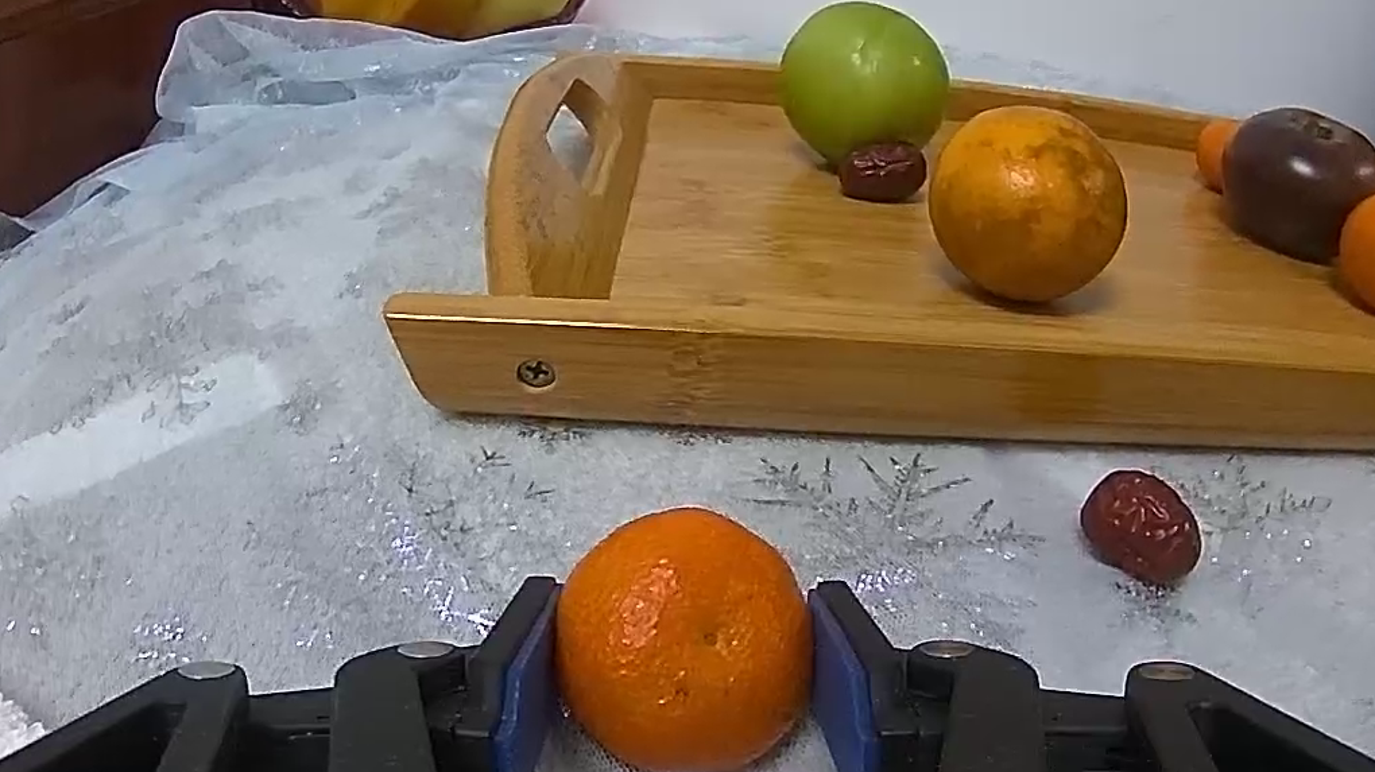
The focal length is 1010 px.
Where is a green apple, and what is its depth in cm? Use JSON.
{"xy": [862, 80], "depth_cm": 32.6}
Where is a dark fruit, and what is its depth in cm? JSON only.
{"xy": [1300, 185], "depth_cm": 30.4}
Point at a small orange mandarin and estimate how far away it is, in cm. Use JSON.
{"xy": [680, 640], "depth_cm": 13.7}
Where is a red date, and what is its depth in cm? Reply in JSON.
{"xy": [884, 170], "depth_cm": 32.2}
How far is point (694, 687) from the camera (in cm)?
13.6
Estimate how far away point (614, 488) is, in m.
0.204
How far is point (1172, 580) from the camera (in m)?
0.184
